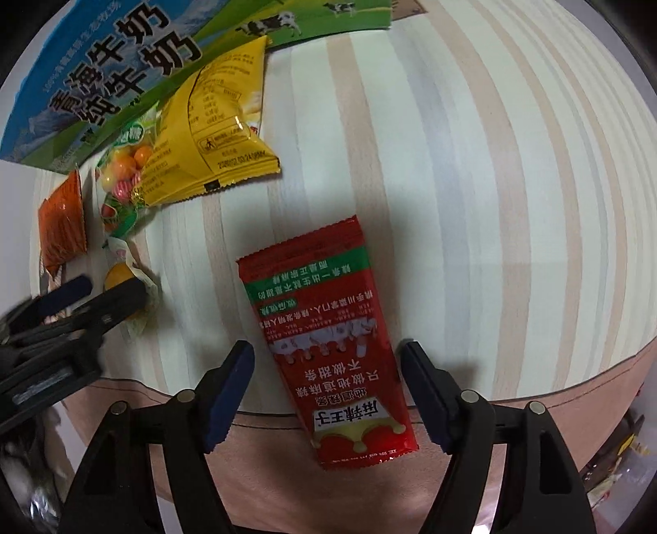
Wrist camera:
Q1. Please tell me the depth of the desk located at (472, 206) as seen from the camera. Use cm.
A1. I'd say 9.2 cm.

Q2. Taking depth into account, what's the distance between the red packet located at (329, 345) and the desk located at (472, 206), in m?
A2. ~0.088 m

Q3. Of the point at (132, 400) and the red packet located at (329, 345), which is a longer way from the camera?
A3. The more distant is the point at (132, 400).

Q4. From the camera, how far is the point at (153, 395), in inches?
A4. I'd estimate 6.3 in.

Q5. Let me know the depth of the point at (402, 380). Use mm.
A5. I'd say 113 mm.

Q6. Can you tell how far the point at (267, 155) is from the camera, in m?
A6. About 0.103 m.

